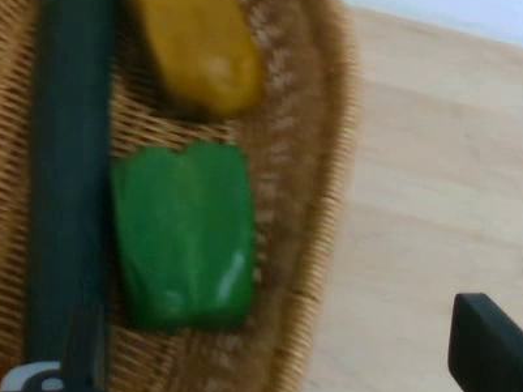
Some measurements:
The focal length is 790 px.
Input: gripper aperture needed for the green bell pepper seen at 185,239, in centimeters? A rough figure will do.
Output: 6 centimeters wide.
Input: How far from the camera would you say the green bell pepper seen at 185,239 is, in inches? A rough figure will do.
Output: Roughly 13 inches.
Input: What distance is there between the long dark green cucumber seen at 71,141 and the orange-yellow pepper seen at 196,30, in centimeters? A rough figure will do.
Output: My estimate is 8 centimeters.
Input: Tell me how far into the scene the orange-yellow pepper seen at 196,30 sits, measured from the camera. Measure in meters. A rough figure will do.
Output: I'd say 0.38 meters.
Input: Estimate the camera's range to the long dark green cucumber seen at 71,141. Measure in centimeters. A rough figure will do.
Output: Depth: 36 centimeters.
